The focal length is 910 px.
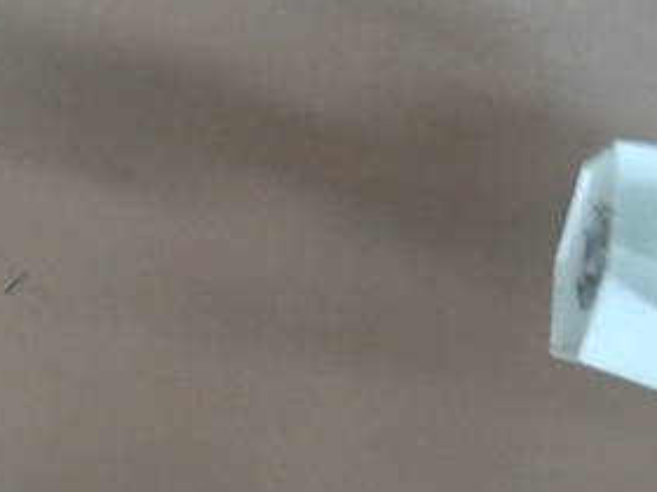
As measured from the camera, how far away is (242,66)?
1.875ft

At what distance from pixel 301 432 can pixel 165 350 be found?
121 millimetres

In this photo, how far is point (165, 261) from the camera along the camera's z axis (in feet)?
1.965

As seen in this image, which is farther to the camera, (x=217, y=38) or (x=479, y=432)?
(x=479, y=432)

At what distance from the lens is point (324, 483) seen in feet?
2.233

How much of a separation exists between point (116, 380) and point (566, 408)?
13.63 inches

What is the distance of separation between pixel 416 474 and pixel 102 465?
0.237 meters

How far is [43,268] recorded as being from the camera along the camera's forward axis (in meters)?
0.582

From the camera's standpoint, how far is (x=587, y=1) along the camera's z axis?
1.996 feet

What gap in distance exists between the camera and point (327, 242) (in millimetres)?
620

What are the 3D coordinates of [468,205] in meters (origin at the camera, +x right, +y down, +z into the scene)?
(0.097, -0.028, 0.636)

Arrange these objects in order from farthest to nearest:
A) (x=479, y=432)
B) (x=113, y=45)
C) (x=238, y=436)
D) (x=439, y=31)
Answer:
(x=479, y=432) > (x=238, y=436) > (x=439, y=31) > (x=113, y=45)

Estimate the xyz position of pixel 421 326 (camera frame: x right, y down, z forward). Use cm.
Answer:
(6.7, 5.9, 65.7)

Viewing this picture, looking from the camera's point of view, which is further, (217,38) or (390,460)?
(390,460)

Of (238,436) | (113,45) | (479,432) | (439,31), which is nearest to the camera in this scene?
(113,45)

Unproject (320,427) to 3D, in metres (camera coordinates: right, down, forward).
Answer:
(-0.006, 0.134, 0.664)

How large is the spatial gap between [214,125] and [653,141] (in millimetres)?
313

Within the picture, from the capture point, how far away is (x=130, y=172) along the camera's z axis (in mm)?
575

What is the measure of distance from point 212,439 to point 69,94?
26.0 centimetres

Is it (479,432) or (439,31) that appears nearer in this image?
(439,31)

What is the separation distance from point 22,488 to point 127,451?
0.252 ft

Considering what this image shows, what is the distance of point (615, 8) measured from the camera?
2.016 ft

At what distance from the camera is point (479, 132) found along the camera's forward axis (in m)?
0.621
